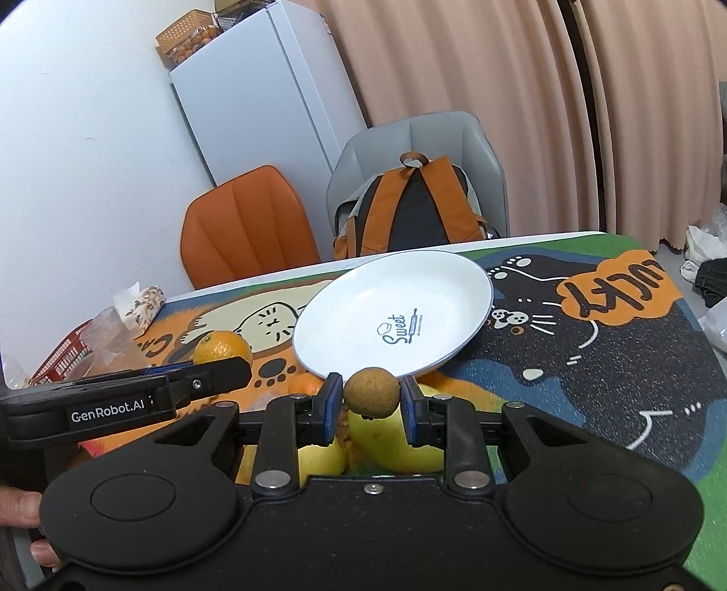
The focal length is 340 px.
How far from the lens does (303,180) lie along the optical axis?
1.10 meters

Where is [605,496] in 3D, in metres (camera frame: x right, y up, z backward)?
(0.043, -0.036, -0.043)

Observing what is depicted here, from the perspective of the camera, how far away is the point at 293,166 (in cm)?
107.3

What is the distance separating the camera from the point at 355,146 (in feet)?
2.79

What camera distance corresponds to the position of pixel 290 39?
2.663 feet

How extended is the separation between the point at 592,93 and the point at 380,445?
5.096 ft

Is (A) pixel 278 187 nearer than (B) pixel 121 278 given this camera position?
No

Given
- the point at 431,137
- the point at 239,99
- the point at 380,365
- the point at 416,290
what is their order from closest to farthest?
1. the point at 380,365
2. the point at 416,290
3. the point at 431,137
4. the point at 239,99

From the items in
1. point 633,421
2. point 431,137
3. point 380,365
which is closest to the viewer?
point 633,421

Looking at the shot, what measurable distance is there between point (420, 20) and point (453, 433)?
1514mm

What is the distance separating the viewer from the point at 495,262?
40.9 centimetres

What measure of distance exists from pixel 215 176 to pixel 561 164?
56.39 inches

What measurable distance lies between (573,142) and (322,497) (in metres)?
1.56

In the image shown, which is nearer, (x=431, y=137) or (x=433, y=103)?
(x=431, y=137)

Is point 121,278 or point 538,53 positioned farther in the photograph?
point 538,53

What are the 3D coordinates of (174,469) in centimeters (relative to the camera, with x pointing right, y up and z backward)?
(-4.0, -3.4, -5.3)

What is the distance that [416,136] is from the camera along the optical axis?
795mm

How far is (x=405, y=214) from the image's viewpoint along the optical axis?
71.3 cm

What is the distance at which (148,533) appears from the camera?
0.114 ft

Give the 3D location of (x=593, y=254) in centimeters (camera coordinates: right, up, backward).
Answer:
(26.9, 5.5, -35.1)

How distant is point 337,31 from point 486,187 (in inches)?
42.37

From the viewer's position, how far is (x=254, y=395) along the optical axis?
34.4cm

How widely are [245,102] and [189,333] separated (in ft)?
2.82
